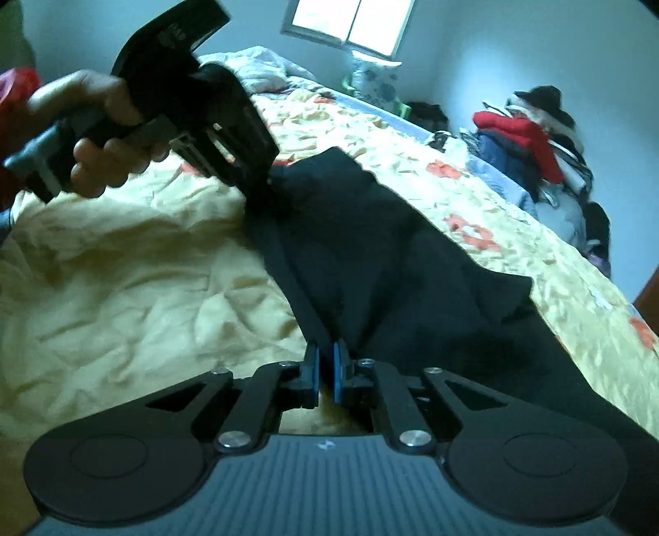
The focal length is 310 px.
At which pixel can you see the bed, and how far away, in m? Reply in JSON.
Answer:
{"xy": [123, 264], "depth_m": 0.162}

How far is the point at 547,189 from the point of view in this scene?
1.57 metres

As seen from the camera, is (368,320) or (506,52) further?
(506,52)

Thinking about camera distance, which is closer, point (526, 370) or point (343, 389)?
point (343, 389)

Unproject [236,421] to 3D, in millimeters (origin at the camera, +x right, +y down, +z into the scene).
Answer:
(-20, 32, 61)

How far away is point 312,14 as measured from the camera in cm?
173.8

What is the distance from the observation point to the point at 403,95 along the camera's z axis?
2509 mm

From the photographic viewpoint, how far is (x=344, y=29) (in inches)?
75.98

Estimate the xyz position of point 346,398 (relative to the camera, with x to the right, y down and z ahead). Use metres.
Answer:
(0.006, 0.038, 0.091)

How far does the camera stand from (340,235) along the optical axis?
0.785 ft

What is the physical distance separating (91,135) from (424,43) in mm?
3241

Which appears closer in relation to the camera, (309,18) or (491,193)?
(491,193)

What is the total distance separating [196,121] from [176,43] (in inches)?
2.19

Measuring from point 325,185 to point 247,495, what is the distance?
0.28 metres

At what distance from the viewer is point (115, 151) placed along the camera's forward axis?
154 millimetres

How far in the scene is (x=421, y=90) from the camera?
2.58 meters

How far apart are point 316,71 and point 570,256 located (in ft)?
7.57

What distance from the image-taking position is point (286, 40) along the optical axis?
1791 mm
